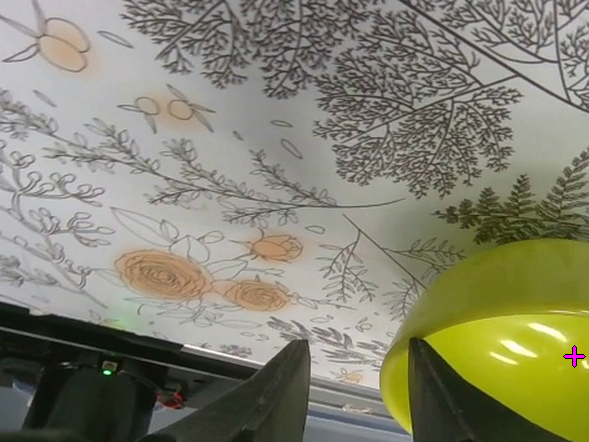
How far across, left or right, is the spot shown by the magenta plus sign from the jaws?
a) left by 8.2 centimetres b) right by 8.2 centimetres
b
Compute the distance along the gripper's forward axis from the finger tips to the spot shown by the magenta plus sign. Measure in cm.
1.8 centimetres
